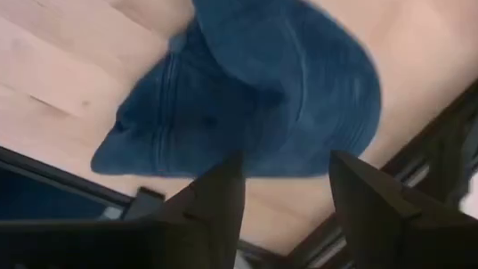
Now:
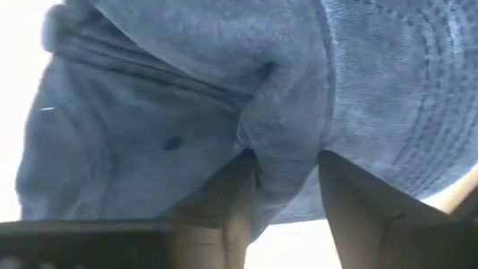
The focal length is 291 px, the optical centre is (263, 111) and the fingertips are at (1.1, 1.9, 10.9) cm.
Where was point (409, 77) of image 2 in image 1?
[335, 106]
